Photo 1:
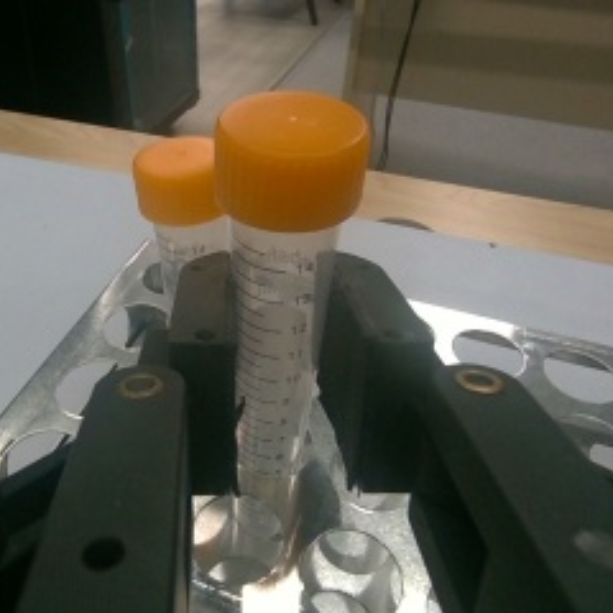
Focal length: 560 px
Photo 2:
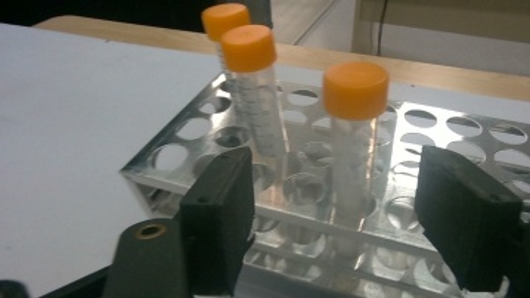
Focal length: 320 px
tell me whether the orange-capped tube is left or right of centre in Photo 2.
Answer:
right
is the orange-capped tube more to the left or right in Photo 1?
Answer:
left
